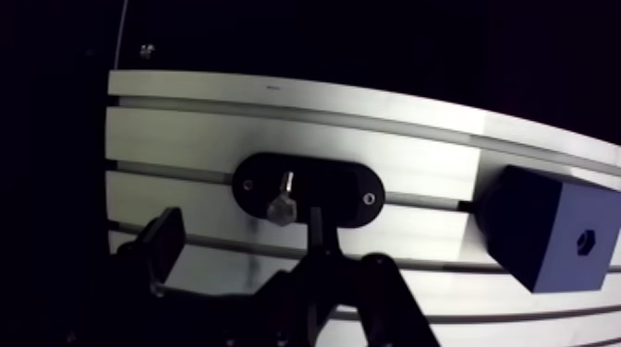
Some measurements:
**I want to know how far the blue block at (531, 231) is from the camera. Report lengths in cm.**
20 cm

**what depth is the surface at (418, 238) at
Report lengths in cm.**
25 cm

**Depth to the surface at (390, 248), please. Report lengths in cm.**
25 cm

